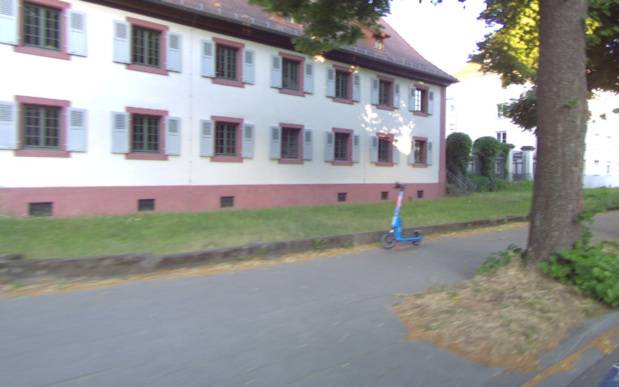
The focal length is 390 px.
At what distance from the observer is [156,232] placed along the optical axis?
323 inches

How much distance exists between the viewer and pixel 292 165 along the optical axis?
17.4 metres

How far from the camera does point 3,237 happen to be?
292 inches

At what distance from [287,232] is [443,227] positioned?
384 cm

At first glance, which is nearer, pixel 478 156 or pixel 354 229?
pixel 354 229

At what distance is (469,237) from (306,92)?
11.2 metres

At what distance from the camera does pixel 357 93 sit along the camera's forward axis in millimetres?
19474

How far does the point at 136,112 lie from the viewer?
13.5 m

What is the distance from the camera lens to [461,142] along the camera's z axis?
81.2ft

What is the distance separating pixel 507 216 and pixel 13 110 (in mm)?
14726

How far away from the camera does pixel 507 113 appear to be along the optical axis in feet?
54.1

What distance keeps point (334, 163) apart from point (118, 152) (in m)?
9.57

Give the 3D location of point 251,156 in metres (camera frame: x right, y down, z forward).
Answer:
(-2.40, -1.51, 16.08)

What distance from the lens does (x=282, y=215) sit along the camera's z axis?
1116cm

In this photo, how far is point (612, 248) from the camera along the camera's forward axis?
7330 mm

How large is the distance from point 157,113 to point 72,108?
8.56 feet

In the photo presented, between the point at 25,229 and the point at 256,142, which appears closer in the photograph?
the point at 25,229

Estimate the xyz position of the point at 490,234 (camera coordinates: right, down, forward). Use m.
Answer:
(4.26, 0.92, 9.13)

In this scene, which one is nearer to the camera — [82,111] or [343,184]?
[82,111]

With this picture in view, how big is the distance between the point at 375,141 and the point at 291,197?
19.5 feet

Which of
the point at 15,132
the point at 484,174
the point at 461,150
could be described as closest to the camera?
the point at 15,132

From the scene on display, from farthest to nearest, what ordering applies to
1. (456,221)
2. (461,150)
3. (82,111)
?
1. (461,150)
2. (82,111)
3. (456,221)

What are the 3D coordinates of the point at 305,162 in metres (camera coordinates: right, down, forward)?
(-0.17, -1.39, 17.82)
